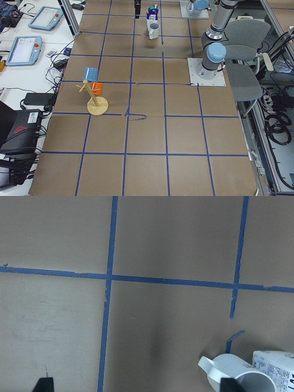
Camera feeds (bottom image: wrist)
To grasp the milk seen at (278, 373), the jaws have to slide right.
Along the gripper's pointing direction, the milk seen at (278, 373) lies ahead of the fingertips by 11 in.
